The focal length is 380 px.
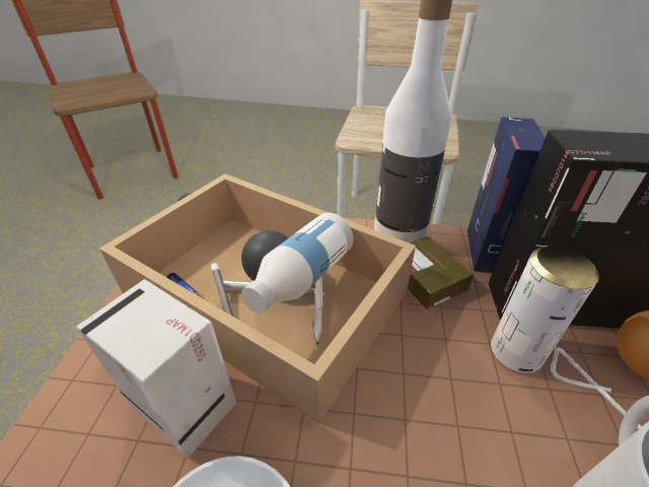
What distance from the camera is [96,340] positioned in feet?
0.904

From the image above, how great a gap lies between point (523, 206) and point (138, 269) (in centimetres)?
41.4

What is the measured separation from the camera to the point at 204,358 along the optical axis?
0.298 m

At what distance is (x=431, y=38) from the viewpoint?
0.378 metres

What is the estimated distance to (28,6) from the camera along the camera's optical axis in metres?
1.689

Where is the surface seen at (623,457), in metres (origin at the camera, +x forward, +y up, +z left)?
(0.249, -0.140, -0.196)

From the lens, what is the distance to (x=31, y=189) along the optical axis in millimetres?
2006

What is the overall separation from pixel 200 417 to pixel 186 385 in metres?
0.052

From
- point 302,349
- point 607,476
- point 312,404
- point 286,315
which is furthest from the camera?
point 286,315

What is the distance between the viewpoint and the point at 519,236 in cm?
40.4

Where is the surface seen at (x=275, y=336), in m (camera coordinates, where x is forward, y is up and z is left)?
(0.425, -0.104, 0.055)

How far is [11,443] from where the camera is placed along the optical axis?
0.342m

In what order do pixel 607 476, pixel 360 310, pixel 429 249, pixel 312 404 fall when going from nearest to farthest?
pixel 607 476, pixel 312 404, pixel 360 310, pixel 429 249

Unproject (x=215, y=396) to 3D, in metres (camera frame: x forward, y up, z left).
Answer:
(0.332, -0.134, 0.095)

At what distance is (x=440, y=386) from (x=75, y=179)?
2.312 metres

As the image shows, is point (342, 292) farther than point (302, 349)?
Yes

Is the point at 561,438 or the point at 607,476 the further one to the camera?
the point at 561,438

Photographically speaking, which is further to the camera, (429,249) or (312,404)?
(429,249)

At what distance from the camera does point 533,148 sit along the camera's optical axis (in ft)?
1.294

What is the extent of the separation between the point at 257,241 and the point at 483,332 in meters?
0.278

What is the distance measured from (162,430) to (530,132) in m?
0.477

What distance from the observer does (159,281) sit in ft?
1.284

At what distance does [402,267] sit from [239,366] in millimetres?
200
